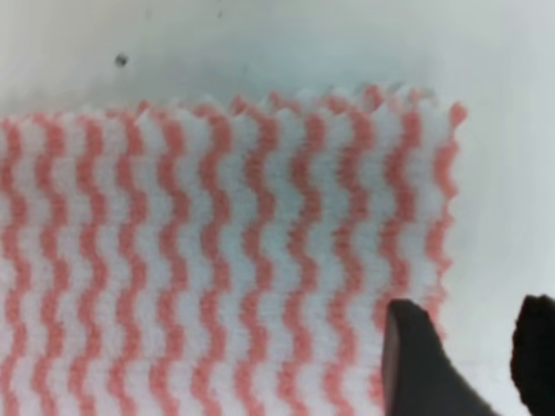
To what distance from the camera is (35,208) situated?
181 millimetres

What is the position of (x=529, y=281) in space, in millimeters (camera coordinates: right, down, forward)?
(79, 18, 161)

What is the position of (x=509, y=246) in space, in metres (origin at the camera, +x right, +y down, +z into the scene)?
(0.073, 0.007, 0.162)

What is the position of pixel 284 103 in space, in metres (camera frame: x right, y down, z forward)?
(0.005, -0.038, 0.168)

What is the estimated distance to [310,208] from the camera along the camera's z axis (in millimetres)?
168

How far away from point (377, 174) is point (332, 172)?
1.4cm

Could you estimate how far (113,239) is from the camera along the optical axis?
17.8cm

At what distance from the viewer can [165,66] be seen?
6.78 inches

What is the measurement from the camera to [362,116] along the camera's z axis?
0.164 metres

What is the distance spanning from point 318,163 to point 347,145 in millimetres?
10

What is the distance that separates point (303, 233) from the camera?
0.168m

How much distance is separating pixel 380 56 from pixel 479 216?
0.189 feet

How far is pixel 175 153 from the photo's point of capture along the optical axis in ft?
0.568

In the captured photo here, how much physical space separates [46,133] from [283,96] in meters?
0.081

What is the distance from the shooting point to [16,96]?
0.590 ft

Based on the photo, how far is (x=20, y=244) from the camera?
0.599 feet

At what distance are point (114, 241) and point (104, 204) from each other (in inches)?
0.50

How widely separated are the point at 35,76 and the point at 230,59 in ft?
0.219
